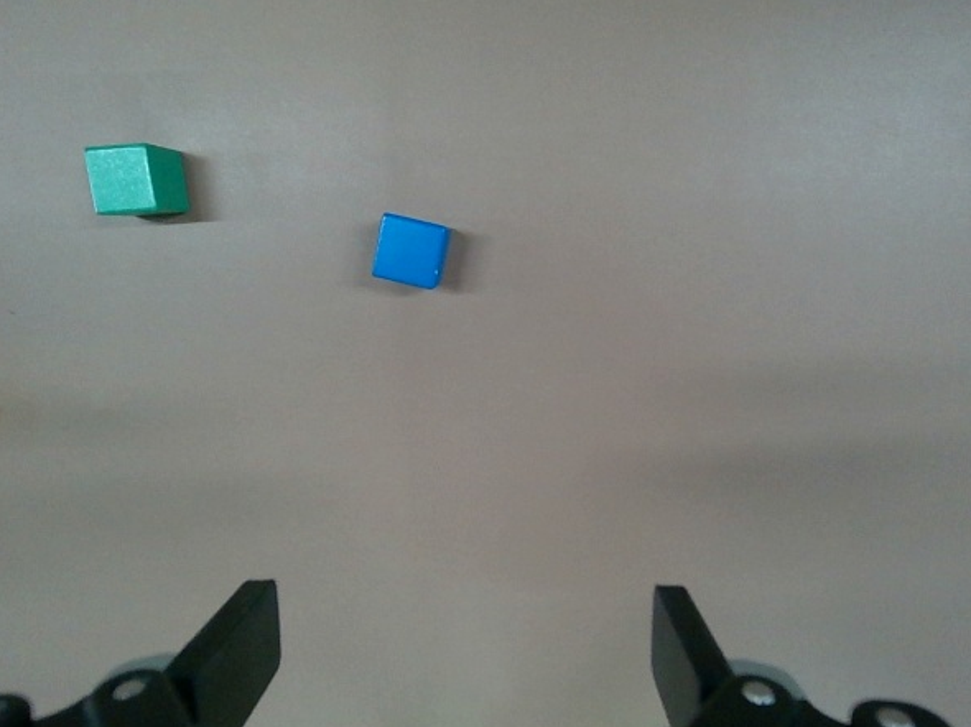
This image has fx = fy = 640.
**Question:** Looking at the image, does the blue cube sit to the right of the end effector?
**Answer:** no

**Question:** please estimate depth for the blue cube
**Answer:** 49.1 cm

